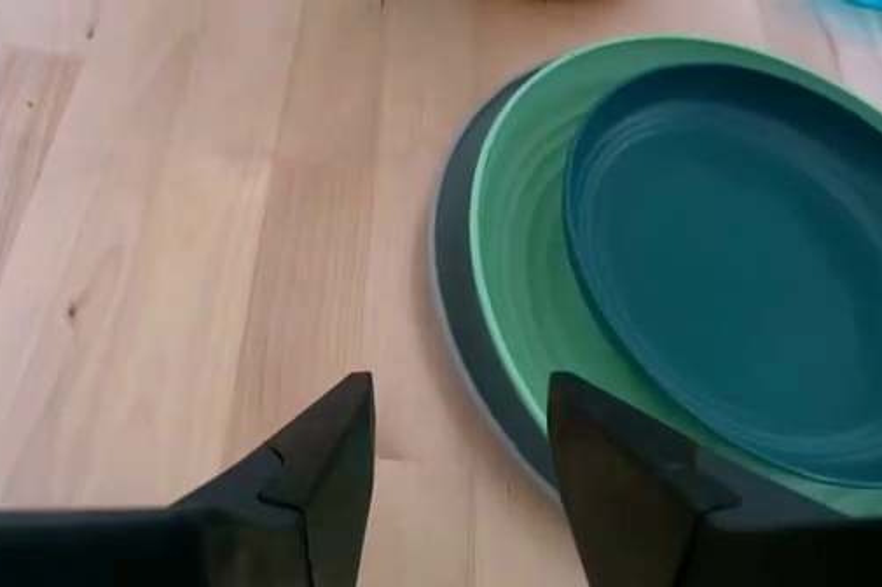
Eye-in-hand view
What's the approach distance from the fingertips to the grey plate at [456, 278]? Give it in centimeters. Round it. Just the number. 11
